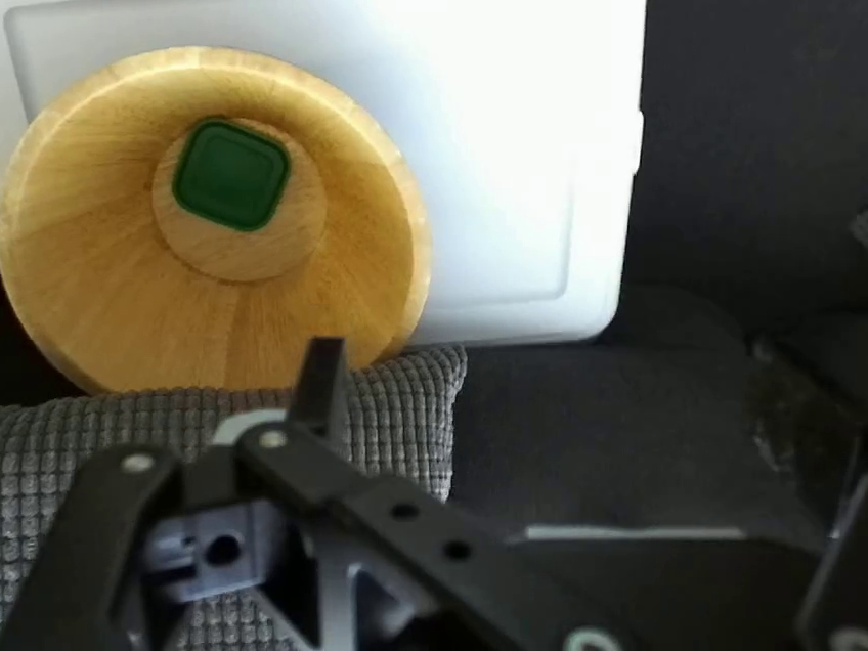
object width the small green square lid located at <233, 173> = 92 millimeters
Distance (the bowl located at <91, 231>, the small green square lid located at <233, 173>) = 128 millimeters
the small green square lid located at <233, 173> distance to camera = 660 millimeters
